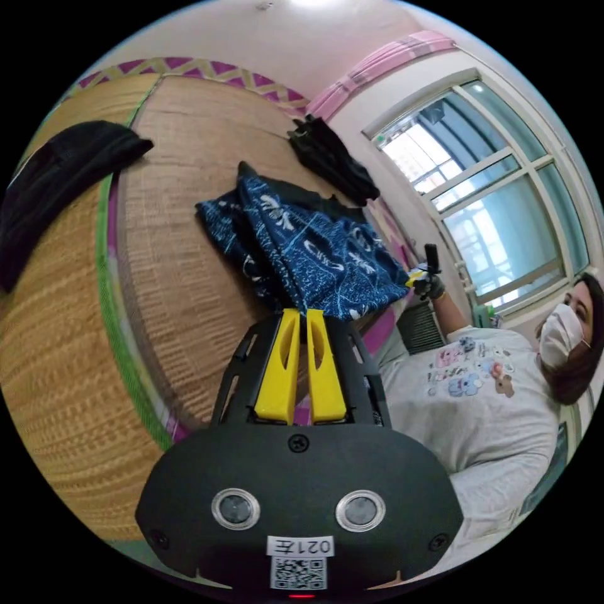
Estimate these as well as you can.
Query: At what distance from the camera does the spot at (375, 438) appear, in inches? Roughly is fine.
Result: From the lens, the spot at (375, 438) is about 2 in away.
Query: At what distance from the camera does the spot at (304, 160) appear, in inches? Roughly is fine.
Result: From the lens, the spot at (304, 160) is about 21 in away.
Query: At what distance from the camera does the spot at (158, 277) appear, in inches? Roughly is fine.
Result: From the lens, the spot at (158, 277) is about 7 in away.
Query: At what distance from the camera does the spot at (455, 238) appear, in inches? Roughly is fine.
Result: From the lens, the spot at (455, 238) is about 45 in away.
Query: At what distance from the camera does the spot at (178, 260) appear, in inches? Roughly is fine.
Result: From the lens, the spot at (178, 260) is about 8 in away.
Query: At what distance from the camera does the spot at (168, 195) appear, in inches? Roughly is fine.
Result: From the lens, the spot at (168, 195) is about 8 in away.
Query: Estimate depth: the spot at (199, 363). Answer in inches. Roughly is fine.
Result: The depth of the spot at (199, 363) is 7 in.
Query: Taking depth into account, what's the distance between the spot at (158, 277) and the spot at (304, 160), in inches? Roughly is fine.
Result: Between the spot at (158, 277) and the spot at (304, 160), the distance is 26 in.
